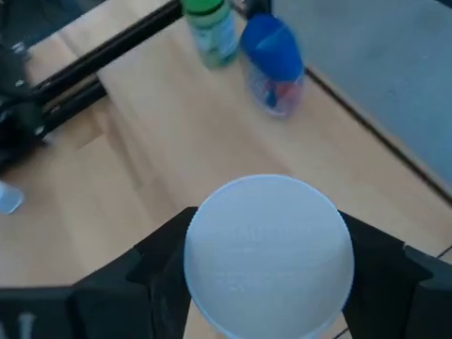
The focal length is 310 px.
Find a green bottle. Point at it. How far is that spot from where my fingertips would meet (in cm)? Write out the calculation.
Where the fingertips would meet: at (259, 219), depth ≈ 10.9 cm
Green bottle: at (209, 17), depth ≈ 29.5 cm
Ahead = object depth - fingertip depth = 29.5 - 10.9 = 18.6 cm
Right of the fingertips ≈ -3.1 cm
Down from the fingertips ≈ -16.5 cm
Straight-line distance = sqrt(ahead^2 + right^2 + down^2) = sqrt(18.6^2 + (-3.1)^2 + (-16.5)^2) = 25.1 cm
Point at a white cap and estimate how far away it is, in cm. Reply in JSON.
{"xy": [267, 254], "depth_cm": 7.8}
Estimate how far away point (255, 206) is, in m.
0.08
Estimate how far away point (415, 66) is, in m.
1.31
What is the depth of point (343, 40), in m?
1.41
